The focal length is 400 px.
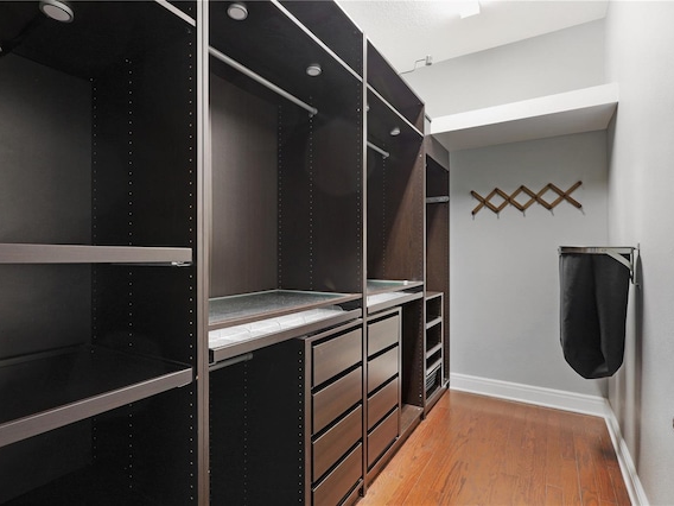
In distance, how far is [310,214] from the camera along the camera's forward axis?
2.05 metres

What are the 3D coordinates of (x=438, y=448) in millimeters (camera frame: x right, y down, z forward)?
(595, 1145, 2345)

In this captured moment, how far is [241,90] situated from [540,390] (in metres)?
2.92

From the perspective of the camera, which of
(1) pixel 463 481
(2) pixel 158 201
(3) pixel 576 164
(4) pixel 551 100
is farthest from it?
(3) pixel 576 164

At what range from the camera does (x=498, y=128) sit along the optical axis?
276cm

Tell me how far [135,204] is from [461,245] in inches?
107

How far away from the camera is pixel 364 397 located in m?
1.87

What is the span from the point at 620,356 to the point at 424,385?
120 cm

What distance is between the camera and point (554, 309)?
3.00 metres

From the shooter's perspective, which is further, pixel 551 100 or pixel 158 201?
pixel 551 100

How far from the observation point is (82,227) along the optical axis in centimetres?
129

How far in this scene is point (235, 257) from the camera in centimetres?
194

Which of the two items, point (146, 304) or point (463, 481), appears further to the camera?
point (463, 481)

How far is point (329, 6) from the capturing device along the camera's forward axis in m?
1.60

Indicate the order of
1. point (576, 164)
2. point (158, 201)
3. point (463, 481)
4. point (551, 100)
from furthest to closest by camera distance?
point (576, 164) → point (551, 100) → point (463, 481) → point (158, 201)

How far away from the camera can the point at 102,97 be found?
1262 mm

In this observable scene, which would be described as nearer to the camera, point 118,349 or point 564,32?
point 118,349

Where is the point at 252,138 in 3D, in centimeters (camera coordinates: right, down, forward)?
(-43, -58, 202)

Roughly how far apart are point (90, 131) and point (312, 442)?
132 centimetres

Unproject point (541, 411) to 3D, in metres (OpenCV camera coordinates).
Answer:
(1.48, 1.15, 2.90)

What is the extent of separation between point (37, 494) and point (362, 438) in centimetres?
123

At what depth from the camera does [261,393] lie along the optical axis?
1525 millimetres

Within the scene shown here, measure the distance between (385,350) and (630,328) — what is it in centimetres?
125
